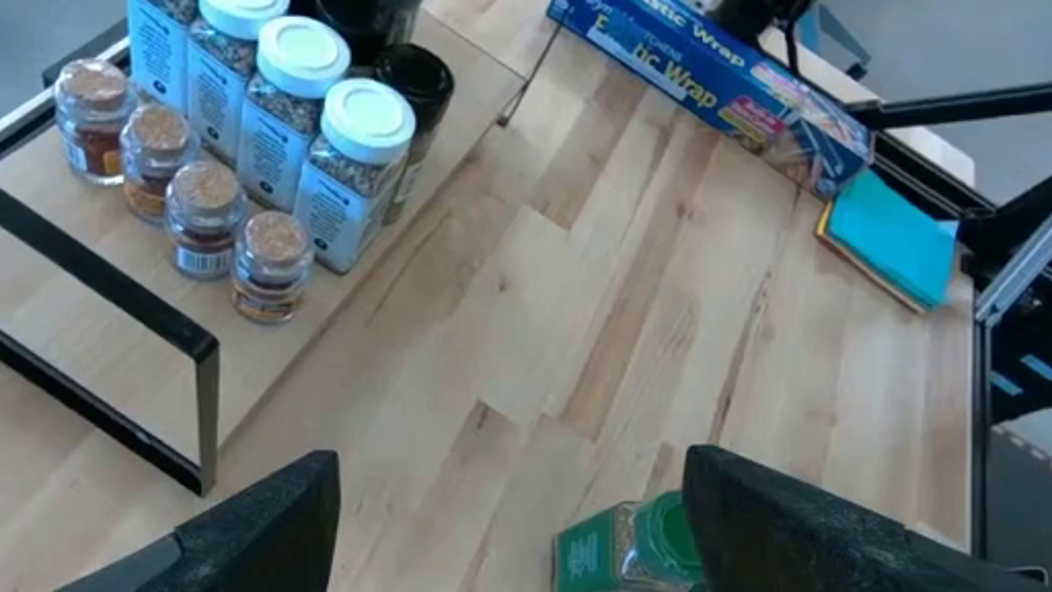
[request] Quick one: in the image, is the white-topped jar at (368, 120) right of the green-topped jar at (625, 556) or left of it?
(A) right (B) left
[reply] B
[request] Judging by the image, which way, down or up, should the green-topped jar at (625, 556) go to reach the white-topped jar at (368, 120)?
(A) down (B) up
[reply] B
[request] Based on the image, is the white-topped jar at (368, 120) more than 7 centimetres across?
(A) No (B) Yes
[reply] A
